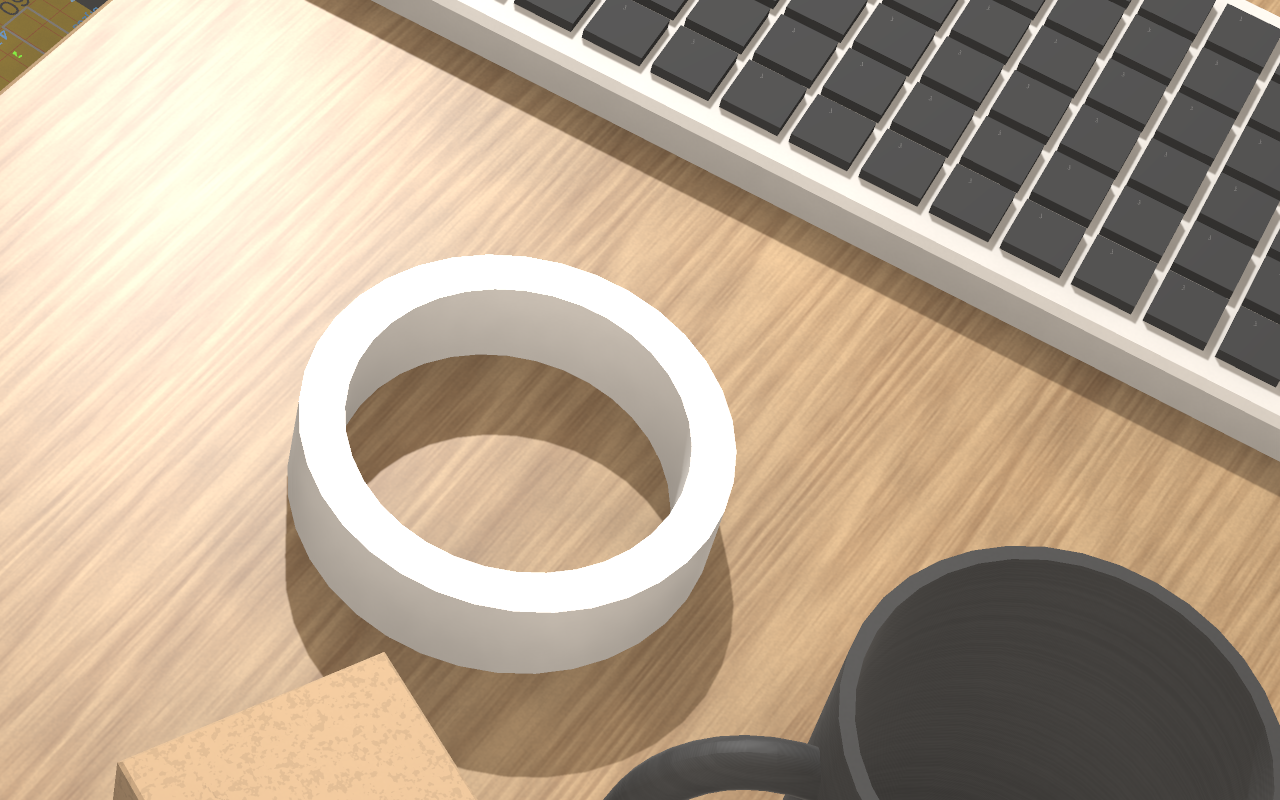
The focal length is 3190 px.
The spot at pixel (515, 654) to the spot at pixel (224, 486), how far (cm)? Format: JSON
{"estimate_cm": 7.6}

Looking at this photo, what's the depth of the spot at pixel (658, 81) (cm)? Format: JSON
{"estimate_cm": 77.4}

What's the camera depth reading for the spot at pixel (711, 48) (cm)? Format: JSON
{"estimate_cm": 78.0}

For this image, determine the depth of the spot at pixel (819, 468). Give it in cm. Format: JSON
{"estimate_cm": 72.9}

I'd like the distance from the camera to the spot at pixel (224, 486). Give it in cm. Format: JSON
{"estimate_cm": 69.6}

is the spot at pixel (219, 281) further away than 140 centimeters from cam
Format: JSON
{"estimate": false}

